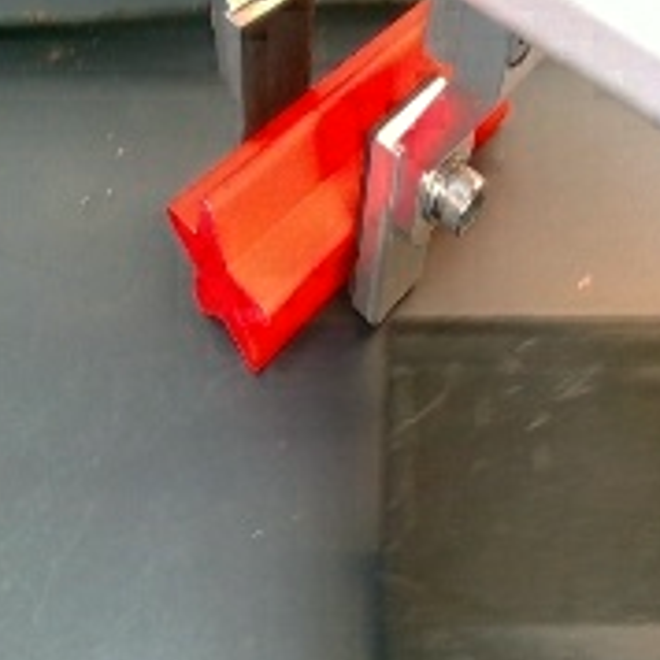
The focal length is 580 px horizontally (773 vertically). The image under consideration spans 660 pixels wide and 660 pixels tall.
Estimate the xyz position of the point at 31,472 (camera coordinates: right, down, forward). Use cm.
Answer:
(-6.6, 2.4, 12.3)

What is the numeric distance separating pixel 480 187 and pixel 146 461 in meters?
0.083

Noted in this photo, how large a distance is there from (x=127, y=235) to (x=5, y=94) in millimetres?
72

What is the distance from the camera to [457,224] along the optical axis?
0.396ft

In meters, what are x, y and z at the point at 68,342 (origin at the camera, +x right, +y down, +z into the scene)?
(-0.065, 0.002, 0.140)

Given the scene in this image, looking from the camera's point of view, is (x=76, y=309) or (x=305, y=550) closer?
(x=305, y=550)

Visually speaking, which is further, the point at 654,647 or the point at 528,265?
the point at 528,265

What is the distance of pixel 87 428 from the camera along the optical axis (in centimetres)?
12.9

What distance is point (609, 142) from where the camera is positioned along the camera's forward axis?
179mm

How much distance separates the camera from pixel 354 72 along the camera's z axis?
146mm

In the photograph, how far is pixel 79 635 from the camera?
10.8 cm

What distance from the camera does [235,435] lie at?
0.129m

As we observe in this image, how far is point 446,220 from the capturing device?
0.398ft

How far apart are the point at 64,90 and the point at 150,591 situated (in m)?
0.135

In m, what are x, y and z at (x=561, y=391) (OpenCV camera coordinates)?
(0.038, 0.008, 0.099)

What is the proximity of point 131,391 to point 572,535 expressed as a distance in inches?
3.75

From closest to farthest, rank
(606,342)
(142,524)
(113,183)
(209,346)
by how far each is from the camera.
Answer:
(606,342) < (142,524) < (209,346) < (113,183)

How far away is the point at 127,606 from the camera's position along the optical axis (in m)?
0.111

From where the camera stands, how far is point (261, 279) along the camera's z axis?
0.424 ft

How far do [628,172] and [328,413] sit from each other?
10.6cm

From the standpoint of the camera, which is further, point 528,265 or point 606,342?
point 528,265

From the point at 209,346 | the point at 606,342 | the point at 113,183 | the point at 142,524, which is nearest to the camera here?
the point at 606,342

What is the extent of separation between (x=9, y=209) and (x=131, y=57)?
6.2 cm
